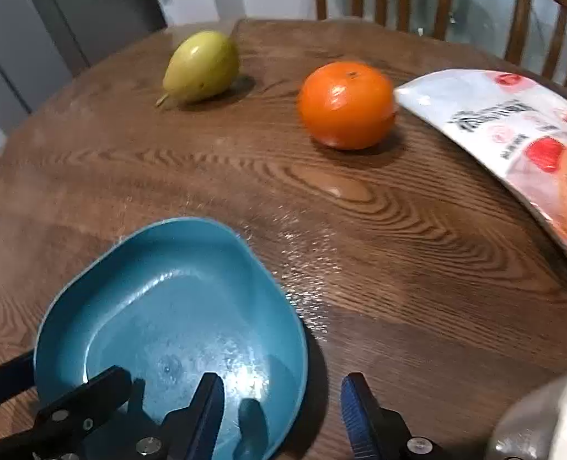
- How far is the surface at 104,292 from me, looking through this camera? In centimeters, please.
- That's 16.4 centimeters.
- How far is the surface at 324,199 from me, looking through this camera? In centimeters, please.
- That's 19.8 centimeters.
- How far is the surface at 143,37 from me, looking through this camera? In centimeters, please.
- That's 108.1 centimeters.
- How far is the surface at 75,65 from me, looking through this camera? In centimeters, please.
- That's 84.6 centimeters.
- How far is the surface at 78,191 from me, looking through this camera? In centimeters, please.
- That's 23.8 centimeters.
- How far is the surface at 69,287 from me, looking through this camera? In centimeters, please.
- That's 15.2 centimeters.
